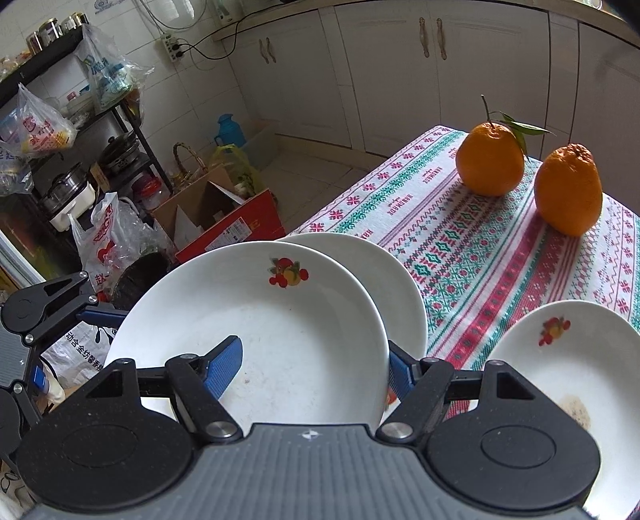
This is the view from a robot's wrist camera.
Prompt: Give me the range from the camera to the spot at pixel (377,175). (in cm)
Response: The depth is 35 centimeters.

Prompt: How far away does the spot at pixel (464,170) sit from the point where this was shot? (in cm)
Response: The spot at pixel (464,170) sits about 27 centimeters away.

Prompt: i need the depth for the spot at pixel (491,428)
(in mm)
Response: It's about 52 millimeters away.

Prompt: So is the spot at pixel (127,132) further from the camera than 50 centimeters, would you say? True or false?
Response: true

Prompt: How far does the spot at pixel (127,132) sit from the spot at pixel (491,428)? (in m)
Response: I'd say 1.55 meters.

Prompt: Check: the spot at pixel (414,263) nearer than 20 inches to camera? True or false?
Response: true

